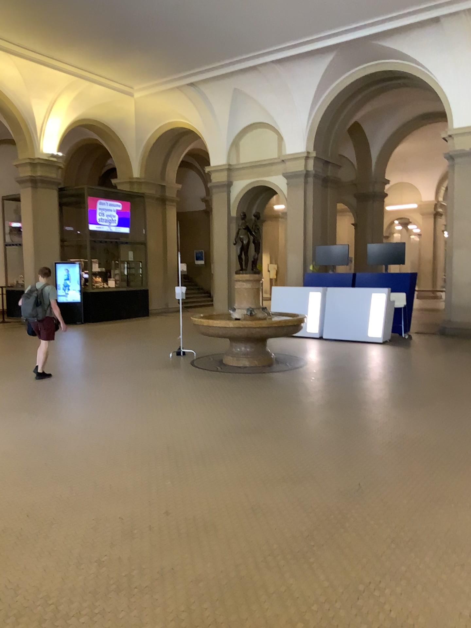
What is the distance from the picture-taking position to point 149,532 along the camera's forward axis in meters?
3.12

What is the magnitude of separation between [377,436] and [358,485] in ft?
3.44

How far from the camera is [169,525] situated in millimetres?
3203

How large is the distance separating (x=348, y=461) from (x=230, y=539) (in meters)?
1.50

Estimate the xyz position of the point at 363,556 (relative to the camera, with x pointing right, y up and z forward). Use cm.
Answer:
(70, -136, 284)

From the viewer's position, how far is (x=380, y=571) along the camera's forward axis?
2.70 metres

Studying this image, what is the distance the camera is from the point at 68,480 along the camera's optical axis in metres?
3.85

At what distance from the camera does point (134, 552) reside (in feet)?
9.53

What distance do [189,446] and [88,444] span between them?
89 cm

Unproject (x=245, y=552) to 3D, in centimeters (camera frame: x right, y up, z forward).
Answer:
(6, -136, 290)

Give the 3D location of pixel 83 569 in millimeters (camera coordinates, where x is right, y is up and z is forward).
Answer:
(-796, -1380, 2744)

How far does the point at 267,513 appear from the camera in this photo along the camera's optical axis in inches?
132

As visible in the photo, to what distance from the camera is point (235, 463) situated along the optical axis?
4.17m

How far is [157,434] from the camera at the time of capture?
4.84 metres

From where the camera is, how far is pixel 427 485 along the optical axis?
3.71 metres
